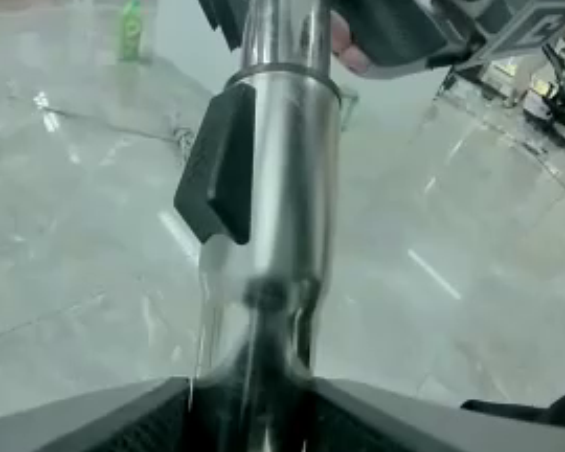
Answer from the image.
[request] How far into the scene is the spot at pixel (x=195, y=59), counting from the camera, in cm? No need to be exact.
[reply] 103 cm
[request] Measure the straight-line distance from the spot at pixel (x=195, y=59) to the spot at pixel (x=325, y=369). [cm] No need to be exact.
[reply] 106 cm
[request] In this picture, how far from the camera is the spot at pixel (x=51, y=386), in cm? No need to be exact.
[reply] 30 cm
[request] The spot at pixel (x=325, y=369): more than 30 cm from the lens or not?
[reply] Yes
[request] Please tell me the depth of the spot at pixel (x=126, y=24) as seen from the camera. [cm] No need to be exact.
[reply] 95 cm
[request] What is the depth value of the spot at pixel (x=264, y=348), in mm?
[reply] 96 mm
